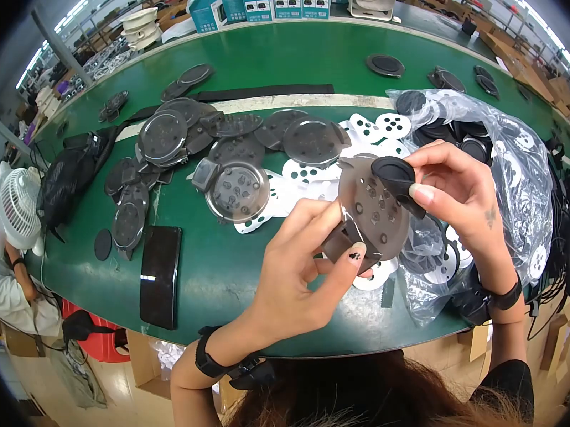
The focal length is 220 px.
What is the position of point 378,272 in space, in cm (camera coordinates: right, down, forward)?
(12.2, 7.7, 26.2)

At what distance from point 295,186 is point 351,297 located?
16.8cm

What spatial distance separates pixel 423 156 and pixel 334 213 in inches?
3.52

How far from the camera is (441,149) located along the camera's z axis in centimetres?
13.7

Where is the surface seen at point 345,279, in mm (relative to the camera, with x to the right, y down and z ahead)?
(41, 45, 142)

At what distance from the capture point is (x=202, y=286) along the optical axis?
10.99 inches

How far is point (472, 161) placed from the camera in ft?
0.402

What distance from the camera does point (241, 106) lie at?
14.69 inches

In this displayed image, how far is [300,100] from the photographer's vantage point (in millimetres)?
365

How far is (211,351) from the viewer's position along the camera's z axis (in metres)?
0.185

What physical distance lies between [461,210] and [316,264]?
5.04 inches

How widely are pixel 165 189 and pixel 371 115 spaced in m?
0.380

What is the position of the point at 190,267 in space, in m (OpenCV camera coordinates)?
(-0.137, 0.077, 0.289)

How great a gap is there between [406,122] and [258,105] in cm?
26.8

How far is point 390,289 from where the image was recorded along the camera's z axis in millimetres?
256

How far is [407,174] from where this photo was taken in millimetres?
161

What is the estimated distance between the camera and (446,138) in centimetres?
29.7

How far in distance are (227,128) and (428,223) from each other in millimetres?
309
